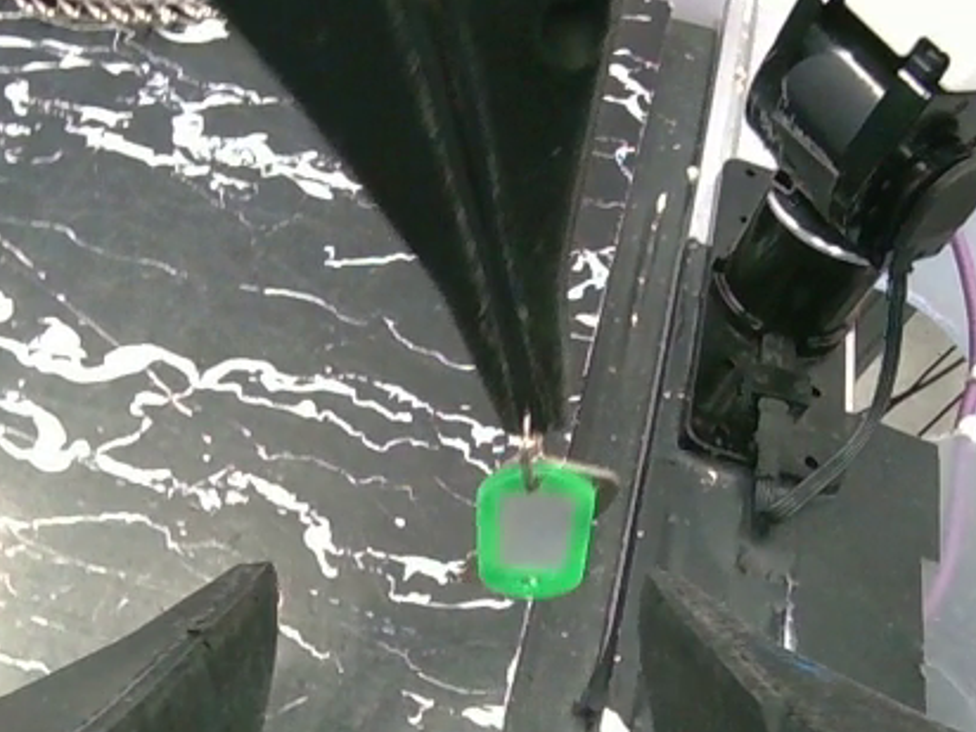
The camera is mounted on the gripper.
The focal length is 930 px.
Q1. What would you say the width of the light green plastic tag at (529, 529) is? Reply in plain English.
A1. 21 millimeters or so.

